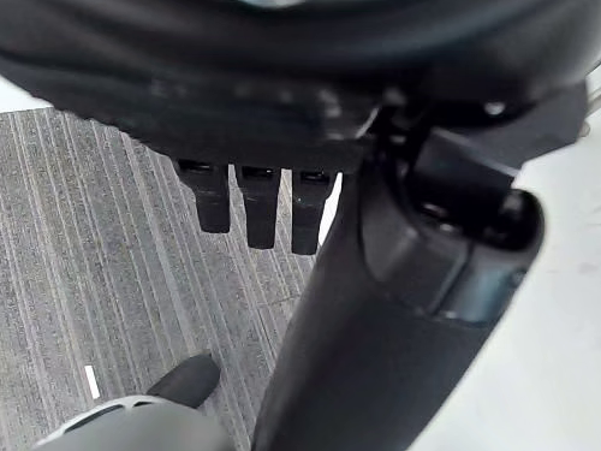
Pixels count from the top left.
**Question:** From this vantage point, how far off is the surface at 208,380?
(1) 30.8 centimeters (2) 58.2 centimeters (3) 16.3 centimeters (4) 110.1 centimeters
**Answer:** 2

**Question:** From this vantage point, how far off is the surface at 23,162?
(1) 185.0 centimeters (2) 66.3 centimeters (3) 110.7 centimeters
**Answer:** 2

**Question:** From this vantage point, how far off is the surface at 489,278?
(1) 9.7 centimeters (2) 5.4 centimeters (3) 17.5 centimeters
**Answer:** 2

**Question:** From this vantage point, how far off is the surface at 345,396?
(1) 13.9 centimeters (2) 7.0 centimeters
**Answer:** 2

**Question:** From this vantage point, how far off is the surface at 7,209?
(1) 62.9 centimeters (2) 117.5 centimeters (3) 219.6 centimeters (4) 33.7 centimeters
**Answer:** 1

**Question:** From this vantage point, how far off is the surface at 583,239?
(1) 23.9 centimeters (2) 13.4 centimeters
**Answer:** 1

